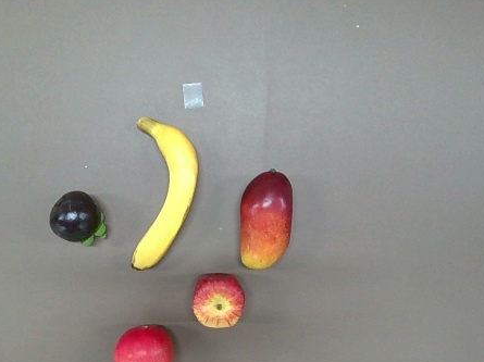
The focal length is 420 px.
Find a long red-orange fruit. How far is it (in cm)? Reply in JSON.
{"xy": [265, 200], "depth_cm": 48.7}
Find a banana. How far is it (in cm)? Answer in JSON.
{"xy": [178, 153], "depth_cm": 50.5}
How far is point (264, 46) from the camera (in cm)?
51.2
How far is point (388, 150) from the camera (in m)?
0.530
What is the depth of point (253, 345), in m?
0.578
